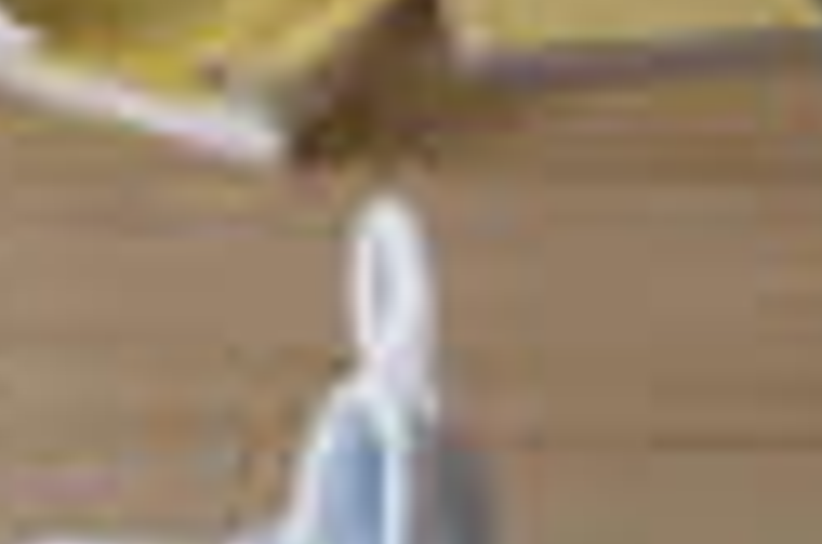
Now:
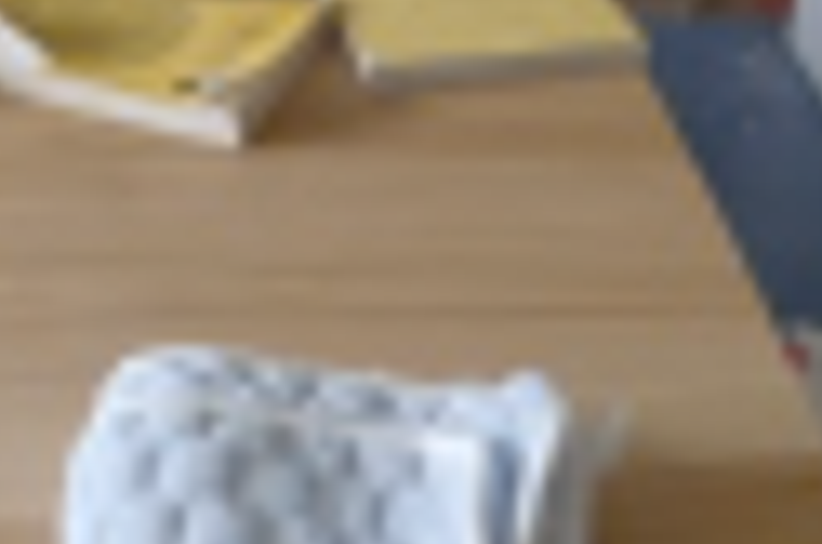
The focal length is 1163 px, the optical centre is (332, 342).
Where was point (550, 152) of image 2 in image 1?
[716, 183]
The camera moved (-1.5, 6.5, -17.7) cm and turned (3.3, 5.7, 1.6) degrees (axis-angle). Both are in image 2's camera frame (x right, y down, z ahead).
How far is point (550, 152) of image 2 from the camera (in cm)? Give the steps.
Match in image 1: (716, 183)
Lens distortion: too large to triangulate
Estimated depth ≈ 63.3 cm
